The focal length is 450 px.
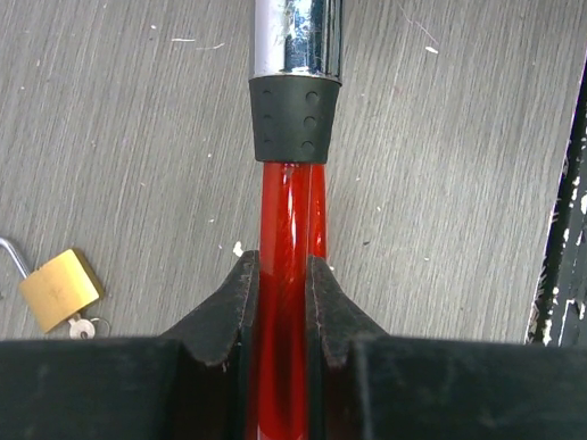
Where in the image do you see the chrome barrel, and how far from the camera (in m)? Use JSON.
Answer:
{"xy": [297, 7], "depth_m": 0.105}

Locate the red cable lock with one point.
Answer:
(286,213)

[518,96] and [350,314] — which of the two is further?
[518,96]

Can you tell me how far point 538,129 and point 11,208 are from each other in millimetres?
366

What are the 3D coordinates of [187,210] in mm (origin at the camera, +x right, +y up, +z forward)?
(-73, 6, 305)

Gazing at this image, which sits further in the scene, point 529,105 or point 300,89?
point 529,105

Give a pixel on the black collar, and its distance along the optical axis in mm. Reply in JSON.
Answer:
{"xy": [297, 114], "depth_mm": 109}

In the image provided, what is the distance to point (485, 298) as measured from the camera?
11.16 inches

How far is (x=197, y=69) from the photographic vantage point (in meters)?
0.309

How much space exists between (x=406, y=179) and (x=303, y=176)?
7.55 inches

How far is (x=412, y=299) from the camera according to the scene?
28.8cm

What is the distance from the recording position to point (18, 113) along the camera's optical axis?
12.63 inches

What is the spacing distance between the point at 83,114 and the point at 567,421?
344 mm

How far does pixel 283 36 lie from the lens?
0.106 meters

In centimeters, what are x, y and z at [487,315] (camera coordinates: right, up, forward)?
(12.2, -6.0, 28.3)

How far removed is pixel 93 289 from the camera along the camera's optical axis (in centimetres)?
29.4

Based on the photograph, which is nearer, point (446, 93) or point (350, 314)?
point (350, 314)

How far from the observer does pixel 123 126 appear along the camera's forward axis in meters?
0.312

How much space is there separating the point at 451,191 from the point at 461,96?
63mm

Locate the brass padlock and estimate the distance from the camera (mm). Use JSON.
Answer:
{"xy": [59, 285], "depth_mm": 294}

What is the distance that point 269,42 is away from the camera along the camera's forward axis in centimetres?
10.7
